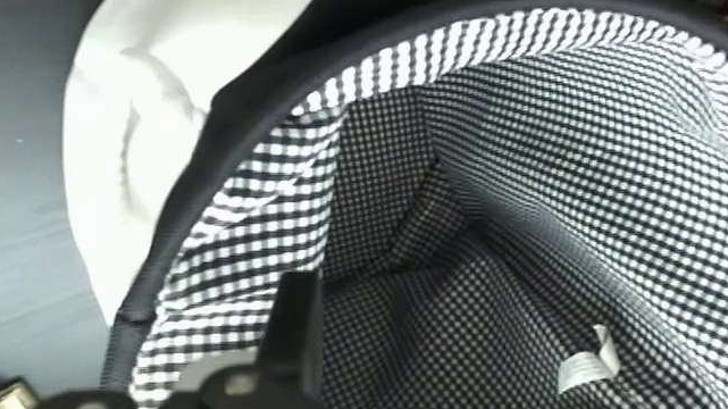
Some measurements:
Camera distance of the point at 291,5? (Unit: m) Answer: Roughly 0.335 m
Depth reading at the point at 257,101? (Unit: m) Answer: Roughly 0.283 m
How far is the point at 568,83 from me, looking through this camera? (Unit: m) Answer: Roughly 0.534 m
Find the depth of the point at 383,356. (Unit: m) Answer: Roughly 0.695 m
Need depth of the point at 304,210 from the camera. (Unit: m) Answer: Roughly 0.345 m
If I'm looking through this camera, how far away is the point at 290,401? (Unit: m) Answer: Roughly 0.111 m
